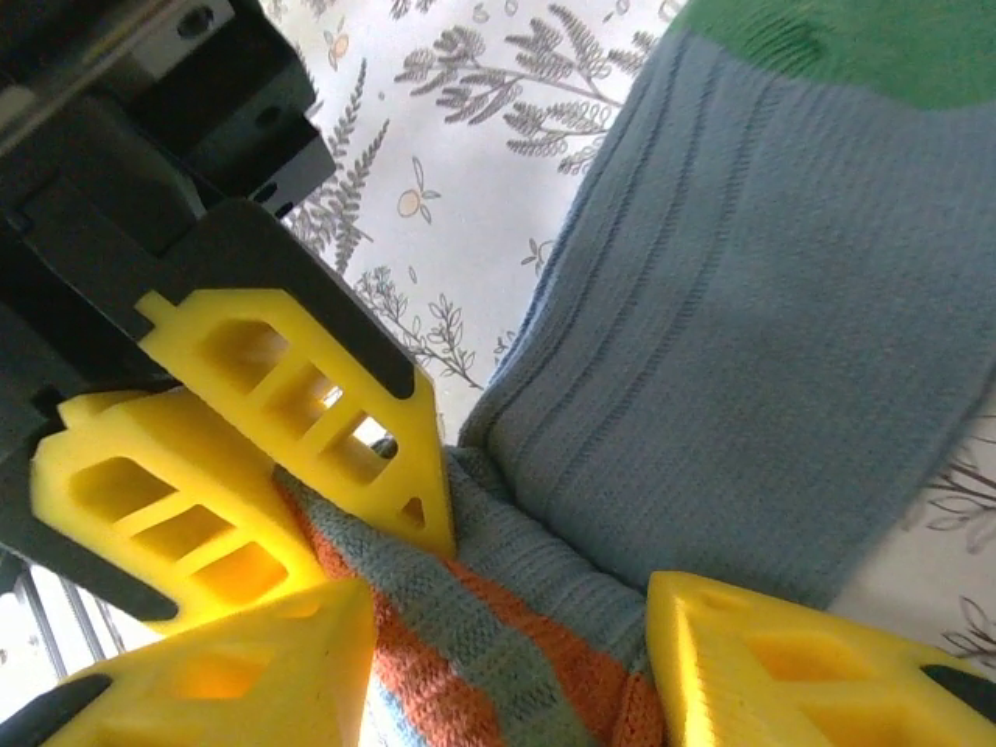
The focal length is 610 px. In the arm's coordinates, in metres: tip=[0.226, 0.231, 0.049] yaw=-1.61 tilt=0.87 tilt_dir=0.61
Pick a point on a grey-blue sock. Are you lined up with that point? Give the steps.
Grey-blue sock: at (732, 312)
Spot straight below the gripper: (512, 604)
Error right in the picture: about 0.031 m
Error up in the picture: about 0.046 m
Picture right, in the arm's axes = (cos(yaw), sin(yaw)) = (cos(-1.61), sin(-1.61)) = (-0.039, -0.999)
Picture up, in the arm's axes = (-sin(yaw), cos(yaw)) = (0.999, -0.039)
Move = error right * picture right + error up * picture up = 0.031 * (-0.039, -0.999) + 0.046 * (0.999, -0.039) = (0.045, -0.033) m
Goal = tip + move = (0.226, 0.231) + (0.045, -0.033) = (0.271, 0.198) m
Length of the move = sqrt(0.045^2 + (-0.033)^2) = 0.056 m
Lined up (within 0.02 m)? 0.056 >= 0.02, so no
